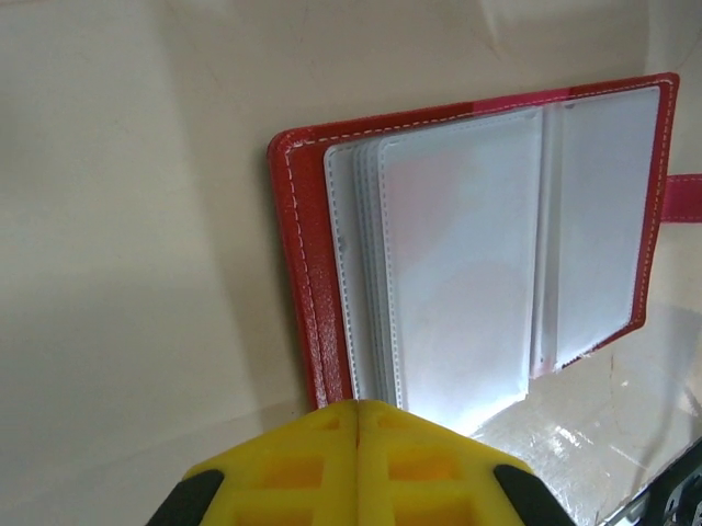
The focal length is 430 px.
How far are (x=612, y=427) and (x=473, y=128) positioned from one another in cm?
20.6

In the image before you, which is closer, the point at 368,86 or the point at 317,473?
the point at 317,473

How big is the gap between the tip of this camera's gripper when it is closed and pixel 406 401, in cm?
2.7

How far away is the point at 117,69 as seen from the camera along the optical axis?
0.07m

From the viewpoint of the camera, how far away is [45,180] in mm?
72

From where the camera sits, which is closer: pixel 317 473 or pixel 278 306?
pixel 317 473

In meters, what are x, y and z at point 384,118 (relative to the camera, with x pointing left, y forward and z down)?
(-0.008, 0.101, -0.034)

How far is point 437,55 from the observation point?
10.7 centimetres

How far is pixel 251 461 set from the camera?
66 mm

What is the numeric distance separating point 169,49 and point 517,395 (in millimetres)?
136

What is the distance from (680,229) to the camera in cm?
20.9

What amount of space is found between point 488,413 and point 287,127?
0.346 feet

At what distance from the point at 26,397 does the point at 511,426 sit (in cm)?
16.2

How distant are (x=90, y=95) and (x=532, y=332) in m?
0.14

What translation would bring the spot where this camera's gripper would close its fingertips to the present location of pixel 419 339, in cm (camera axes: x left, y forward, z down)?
(-1.6, 1.9, -1.5)

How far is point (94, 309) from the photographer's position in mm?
81

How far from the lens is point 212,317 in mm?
94

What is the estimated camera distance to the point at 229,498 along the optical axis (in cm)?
5.7

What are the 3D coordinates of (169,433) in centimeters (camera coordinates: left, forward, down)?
(4.1, 9.6, 3.8)

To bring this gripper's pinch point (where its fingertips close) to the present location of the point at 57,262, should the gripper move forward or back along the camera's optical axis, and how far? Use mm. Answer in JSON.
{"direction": "back", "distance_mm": 18}

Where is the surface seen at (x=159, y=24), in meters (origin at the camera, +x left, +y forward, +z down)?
(0.033, 0.074, -0.042)

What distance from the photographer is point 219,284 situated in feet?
0.30

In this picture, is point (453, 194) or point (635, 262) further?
point (635, 262)

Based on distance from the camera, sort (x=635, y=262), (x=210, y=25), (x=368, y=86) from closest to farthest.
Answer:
(x=210, y=25)
(x=368, y=86)
(x=635, y=262)

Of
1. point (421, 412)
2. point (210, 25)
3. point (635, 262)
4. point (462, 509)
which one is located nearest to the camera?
point (462, 509)

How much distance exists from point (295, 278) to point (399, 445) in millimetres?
42

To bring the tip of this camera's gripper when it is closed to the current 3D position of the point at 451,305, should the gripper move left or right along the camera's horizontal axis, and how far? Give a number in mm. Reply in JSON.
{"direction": "right", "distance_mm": 25}
